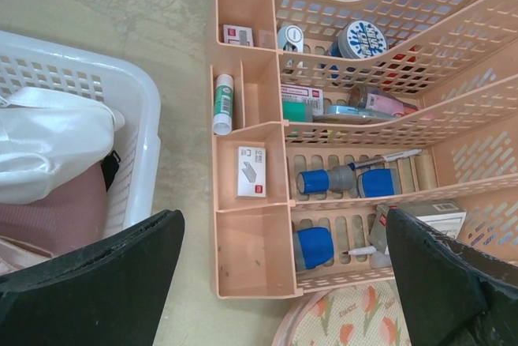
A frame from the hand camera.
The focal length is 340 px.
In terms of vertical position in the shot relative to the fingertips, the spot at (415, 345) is further down.
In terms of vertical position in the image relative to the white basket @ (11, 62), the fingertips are further down.
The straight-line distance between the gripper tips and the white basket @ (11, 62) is 27 centimeters.
